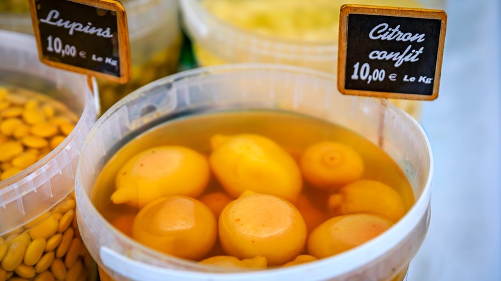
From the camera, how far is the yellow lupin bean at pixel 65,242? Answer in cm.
approx. 51 cm

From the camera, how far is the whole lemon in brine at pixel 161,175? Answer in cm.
approx. 52 cm

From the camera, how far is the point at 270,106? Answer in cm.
approx. 61 cm

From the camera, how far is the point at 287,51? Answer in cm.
approx. 66 cm

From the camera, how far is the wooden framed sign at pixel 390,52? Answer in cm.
approx. 50 cm

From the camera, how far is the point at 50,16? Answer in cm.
approx. 54 cm

